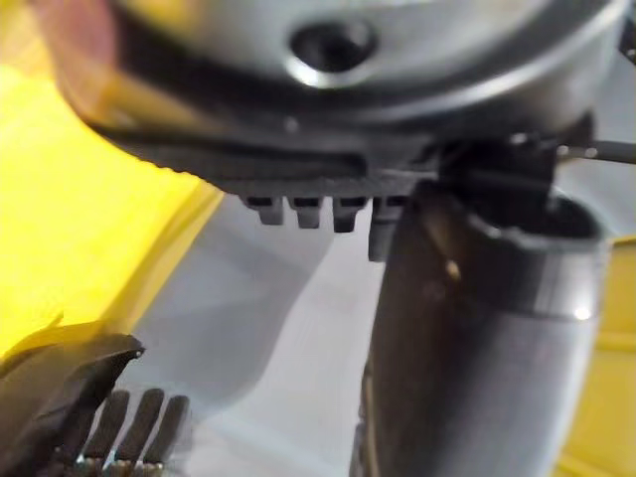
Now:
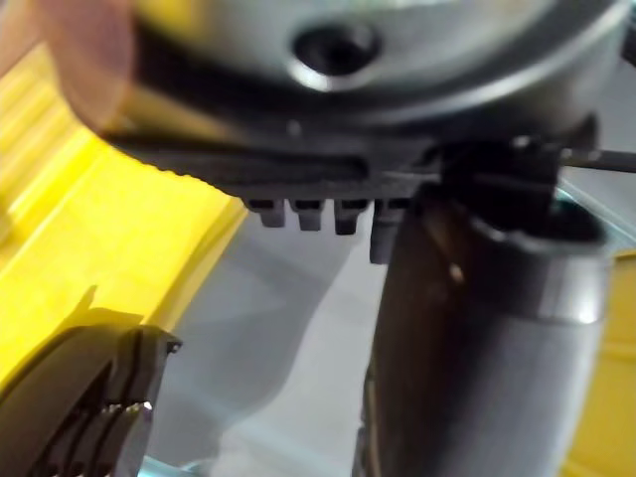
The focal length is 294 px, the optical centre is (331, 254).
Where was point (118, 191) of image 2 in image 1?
[56, 154]
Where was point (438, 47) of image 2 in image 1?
moved
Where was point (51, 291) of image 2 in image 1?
out of view
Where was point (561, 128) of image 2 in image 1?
on the gripper
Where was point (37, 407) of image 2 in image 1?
out of view
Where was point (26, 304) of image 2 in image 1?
out of view
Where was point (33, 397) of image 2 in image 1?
out of view
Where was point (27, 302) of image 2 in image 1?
out of view
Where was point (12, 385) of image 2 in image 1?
out of view
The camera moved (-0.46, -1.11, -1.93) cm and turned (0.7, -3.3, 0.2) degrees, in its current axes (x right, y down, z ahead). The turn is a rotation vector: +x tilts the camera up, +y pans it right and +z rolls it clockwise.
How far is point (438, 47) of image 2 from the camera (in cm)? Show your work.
Match in image 1: it moved, so can't triangulate
Depth ≈ 4.5 cm
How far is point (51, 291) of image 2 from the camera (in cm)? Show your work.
Match in image 1: out of view, so can't triangulate
Depth ≈ 16.6 cm
